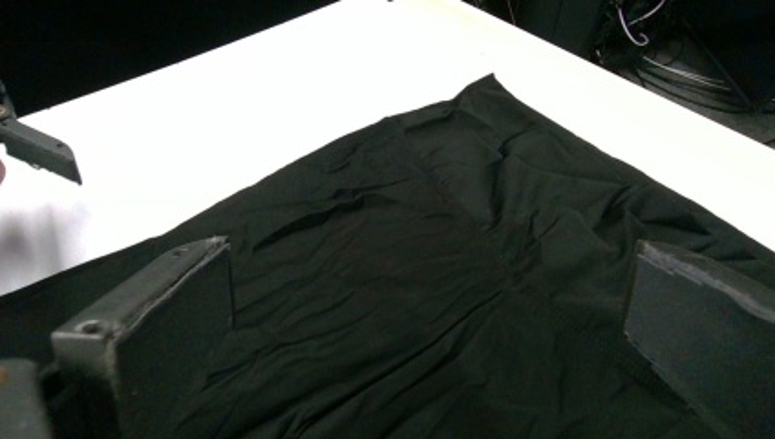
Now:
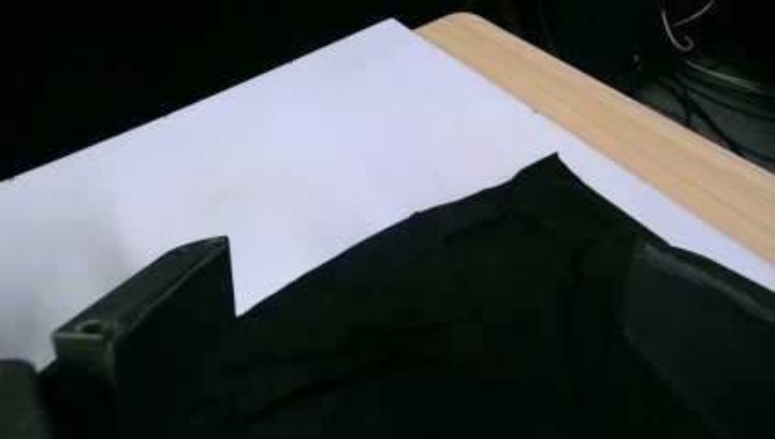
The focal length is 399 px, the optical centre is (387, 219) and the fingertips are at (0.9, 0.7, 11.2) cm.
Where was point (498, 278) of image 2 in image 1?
[445, 155]
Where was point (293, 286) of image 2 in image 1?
[288, 168]
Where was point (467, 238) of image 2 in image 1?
[422, 130]
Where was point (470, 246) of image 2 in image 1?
[425, 134]
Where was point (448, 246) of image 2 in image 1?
[408, 136]
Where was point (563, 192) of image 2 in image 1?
[497, 100]
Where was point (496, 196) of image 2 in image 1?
[446, 104]
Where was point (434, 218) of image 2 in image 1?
[398, 118]
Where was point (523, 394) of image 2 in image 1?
[460, 219]
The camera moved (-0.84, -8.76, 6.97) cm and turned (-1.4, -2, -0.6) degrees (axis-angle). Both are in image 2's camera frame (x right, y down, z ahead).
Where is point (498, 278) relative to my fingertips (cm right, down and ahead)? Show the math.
Same point in image 1: (445, 155)
Lens distortion: small
Without the rotation = (445, 155) rotated by (1.4, 2, 0.6) degrees = (460, 145)
Shift in y = 145 - 278 = -133 px
Pixels from centre = 145 - 219 = -74 px
Depth = (focal length * move down - pixels from centre * move ahead) / shift = (399 * (-8.76) - (-74) * 6.97) / (-133) = (-3495.24 - (-515.78)) / (-133) = -2979.46 / (-133) = 22.4 cm
Right of the camera = (x - centre x) * depth / focal length = (498 - 387) * 22.4 / 399 = 6.2 cm
Down from the camera = (y - centre y) * depth / focal length = (278 - 219) * 22.4 / 399 = 3.3 cm
Offset = (right, down, depth) - fingertips = (6.2, 3.3, 22.4) - (0.9, 0.7, 11.2) = (5.3, 2.6, 11.2) cm
Between the fingers? no
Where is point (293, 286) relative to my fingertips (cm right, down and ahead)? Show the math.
Same point in image 1: (288, 168)
Lens distortion: small
Without the rotation = (288, 168) rotated by (1.4, 2, 0.6) degrees = (303, 158)
Shift in y = 158 - 286 = -128 px
Pixels from centre = 158 - 219 = -61 px
Depth = (focal length * move down - pixels from centre * move ahead) / shift = (399 * (-8.76) - (-61) * 6.97) / (-128) = (-3495.24 - (-425.17)) / (-128) = -3070.07 / (-128) = 24.0 cm
Right of the camera = (x - centre x) * depth / focal length = (293 - 387) * 24.0 / 399 = -5.7 cm
Down from the camera = (y - centre y) * depth / focal length = (286 - 219) * 24.0 / 399 = 4.0 cm
Offset = (right, down, depth) - fingertips = (-5.7, 4.0, 24.0) - (0.9, 0.7, 11.2) = (-6.6, 3.3, 12.8) cm
Between the fingers? no
